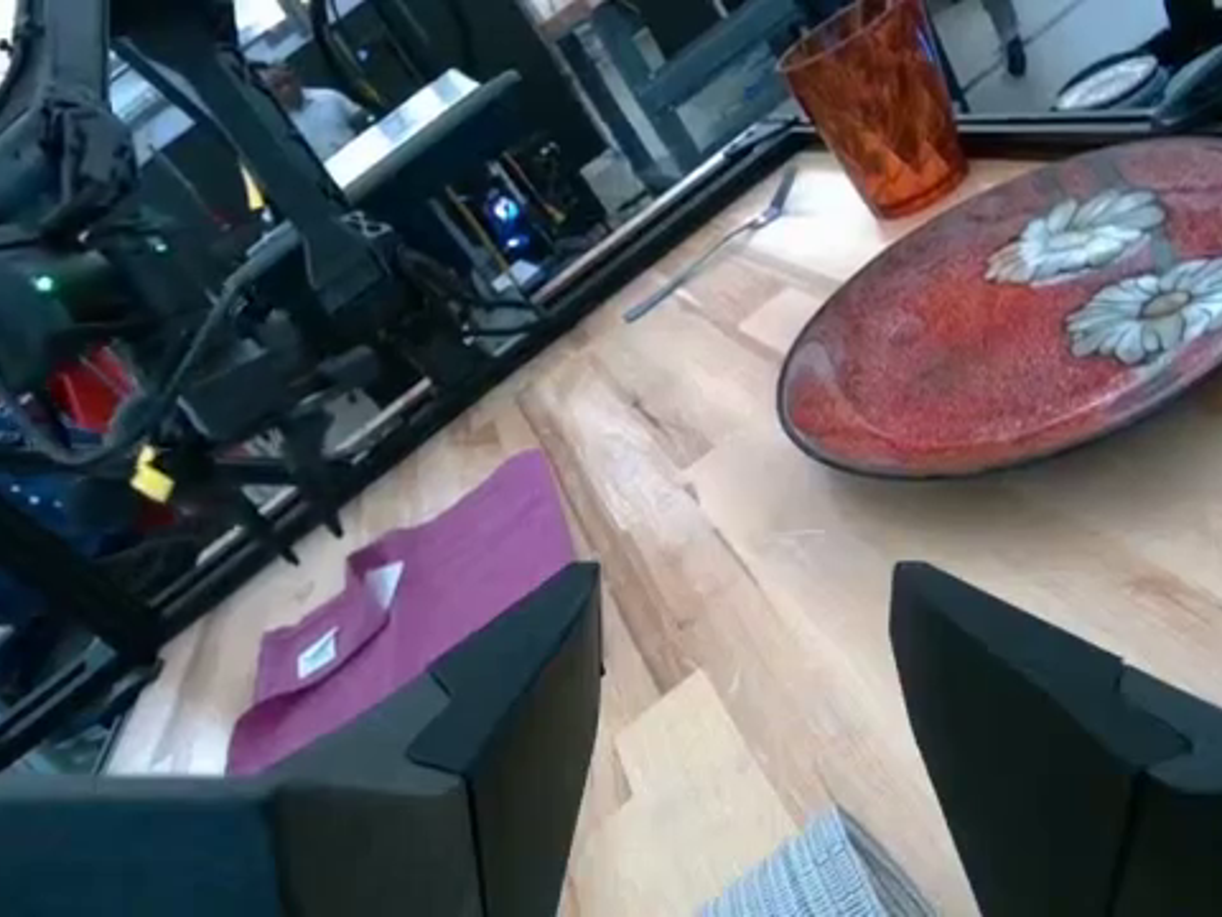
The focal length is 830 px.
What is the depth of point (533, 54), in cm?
314.0
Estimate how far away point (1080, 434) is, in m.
0.27
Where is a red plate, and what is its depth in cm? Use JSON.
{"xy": [1070, 296], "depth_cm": 34.9}
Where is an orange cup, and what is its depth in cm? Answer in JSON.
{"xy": [861, 67], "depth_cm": 48.9}
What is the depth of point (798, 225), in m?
0.63
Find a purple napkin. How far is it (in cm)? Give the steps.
Pixel: (441, 574)
Edges: (252, 703), (557, 499)
Apparent span = √((557 − 252)² + (703 − 499)²) = 367 px
Real span ≈ 23.6 cm
Depth = focal length × real span ÷ apparent span = 830 × 23.6 ÷ 367 = 53.4 cm
